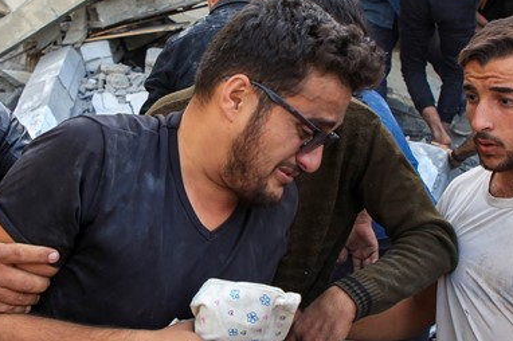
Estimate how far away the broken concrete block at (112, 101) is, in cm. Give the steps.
Edges: (90, 103), (130, 102)
Real span ≈ 32.8 cm
Apparent span = √((130 − 90)² + (103 − 102)²) = 40 px
Focal length ≈ 830 px
Distance from the camera = focal length × real span ÷ apparent span = 830 × 32.8 ÷ 40 = 680.6 cm
